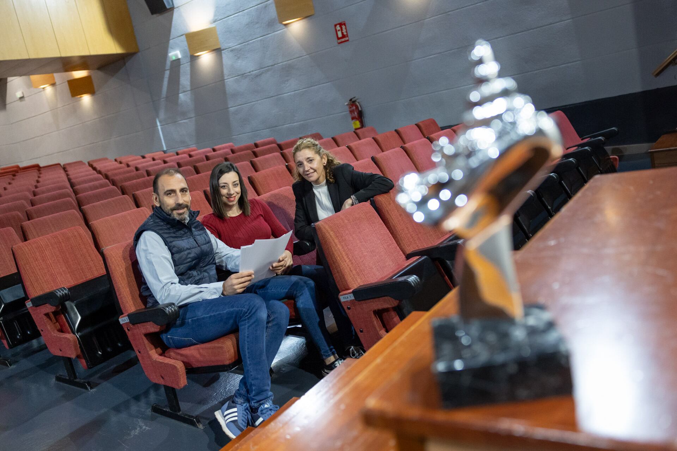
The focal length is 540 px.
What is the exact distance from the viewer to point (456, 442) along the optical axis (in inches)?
16.0

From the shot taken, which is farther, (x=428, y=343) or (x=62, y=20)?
(x=62, y=20)

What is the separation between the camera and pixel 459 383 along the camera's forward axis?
15.8 inches

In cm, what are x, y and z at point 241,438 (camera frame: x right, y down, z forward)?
(-20, 45, 114)

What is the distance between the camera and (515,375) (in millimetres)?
398

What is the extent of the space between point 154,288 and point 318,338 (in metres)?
0.53

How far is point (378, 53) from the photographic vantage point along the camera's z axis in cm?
576

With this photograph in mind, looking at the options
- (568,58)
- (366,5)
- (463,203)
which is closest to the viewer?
(463,203)

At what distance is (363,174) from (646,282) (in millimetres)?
1757

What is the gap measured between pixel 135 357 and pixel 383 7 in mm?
4554

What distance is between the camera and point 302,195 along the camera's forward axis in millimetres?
2242

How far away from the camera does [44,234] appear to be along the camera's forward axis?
8.46 ft

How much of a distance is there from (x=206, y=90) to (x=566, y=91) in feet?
15.1

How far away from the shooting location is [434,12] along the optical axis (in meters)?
5.34

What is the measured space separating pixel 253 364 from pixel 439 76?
4602 millimetres

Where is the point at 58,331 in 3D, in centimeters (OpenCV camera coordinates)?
(-100, 38, 193)

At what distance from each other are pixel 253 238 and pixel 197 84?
5.92m

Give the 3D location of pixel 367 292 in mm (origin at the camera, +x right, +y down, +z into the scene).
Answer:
(76, 175, 1402)

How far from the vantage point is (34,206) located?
3.25 m

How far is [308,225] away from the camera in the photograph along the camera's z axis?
2234mm

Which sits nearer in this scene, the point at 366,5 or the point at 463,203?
the point at 463,203

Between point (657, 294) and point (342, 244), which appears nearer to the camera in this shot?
point (657, 294)

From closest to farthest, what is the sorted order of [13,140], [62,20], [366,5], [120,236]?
[120,236], [366,5], [62,20], [13,140]
